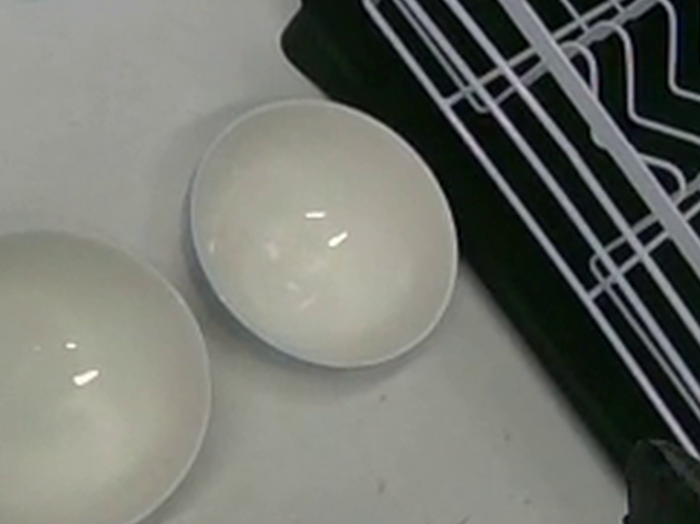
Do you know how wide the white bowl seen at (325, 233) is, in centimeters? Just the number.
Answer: 11.8
